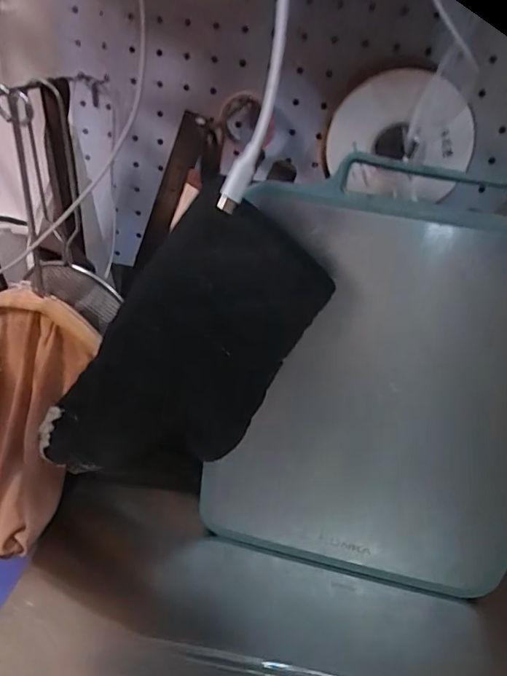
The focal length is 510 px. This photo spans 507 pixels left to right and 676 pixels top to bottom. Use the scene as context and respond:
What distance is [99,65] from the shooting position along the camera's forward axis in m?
0.459

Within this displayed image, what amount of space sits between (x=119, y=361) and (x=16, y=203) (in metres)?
0.310

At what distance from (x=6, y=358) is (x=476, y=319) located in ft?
1.318

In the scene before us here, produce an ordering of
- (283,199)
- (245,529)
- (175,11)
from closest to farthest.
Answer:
(283,199) < (175,11) < (245,529)

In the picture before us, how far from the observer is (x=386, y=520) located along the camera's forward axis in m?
0.467

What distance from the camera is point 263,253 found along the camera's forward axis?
12.62 inches

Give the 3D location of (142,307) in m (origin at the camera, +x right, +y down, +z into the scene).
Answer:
(-0.073, -0.020, 0.335)

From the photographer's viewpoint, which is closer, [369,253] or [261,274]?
[261,274]

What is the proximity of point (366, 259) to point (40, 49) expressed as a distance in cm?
36.0

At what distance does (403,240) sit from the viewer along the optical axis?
0.358 metres

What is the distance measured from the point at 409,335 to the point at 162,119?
296 mm

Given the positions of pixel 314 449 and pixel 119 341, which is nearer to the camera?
pixel 119 341

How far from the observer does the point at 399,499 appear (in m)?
0.454

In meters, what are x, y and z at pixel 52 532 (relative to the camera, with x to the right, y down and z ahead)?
(-0.209, 0.202, 0.530)

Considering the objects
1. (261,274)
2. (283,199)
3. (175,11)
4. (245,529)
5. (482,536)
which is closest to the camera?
(261,274)

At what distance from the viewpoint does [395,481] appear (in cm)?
44.7

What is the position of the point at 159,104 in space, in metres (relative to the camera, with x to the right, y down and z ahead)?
(-0.085, -0.213, 0.465)

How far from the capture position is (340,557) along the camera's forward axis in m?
0.498

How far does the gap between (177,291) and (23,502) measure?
0.296 meters

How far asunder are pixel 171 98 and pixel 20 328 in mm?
248

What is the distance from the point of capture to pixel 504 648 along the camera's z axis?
0.677 metres

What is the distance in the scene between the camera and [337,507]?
46.9 centimetres

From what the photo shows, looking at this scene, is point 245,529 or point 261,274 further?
point 245,529
